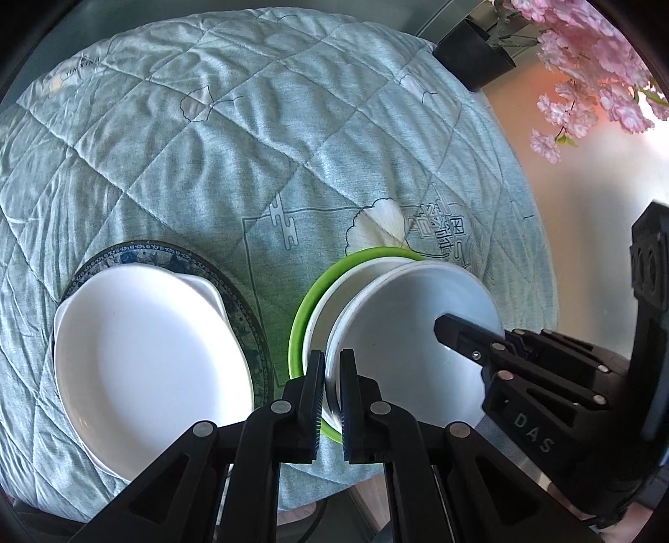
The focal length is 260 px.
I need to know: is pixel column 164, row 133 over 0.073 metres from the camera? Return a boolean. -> True
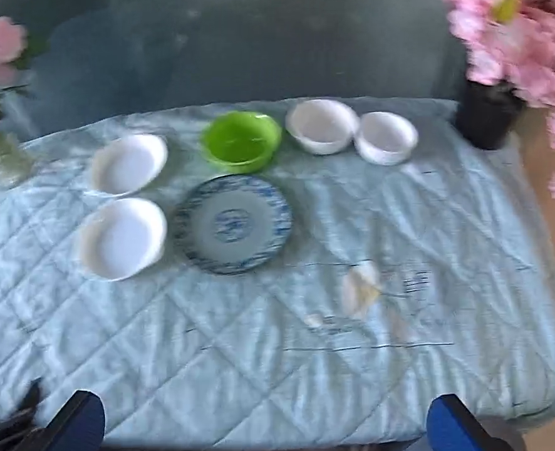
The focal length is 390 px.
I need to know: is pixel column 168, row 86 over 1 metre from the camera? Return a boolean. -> False
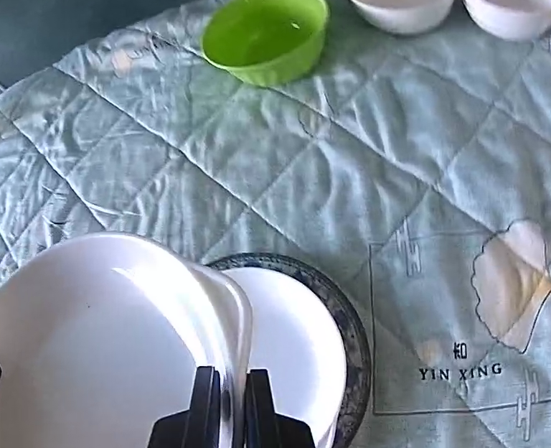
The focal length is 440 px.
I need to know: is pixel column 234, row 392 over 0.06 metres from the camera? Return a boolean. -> True
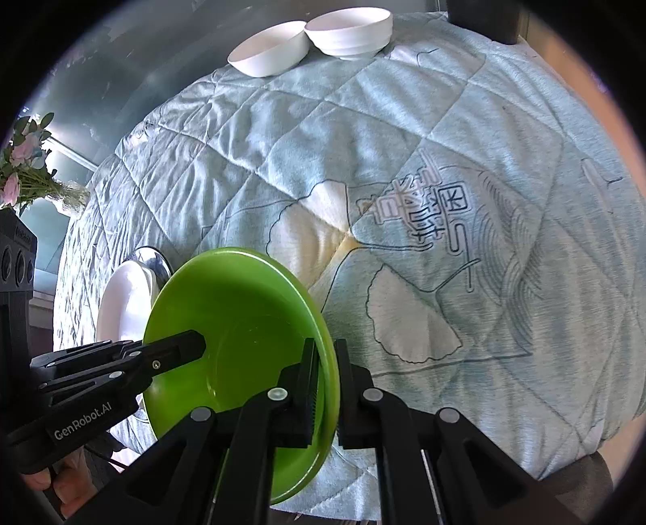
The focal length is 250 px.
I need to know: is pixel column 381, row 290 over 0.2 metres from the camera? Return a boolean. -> False
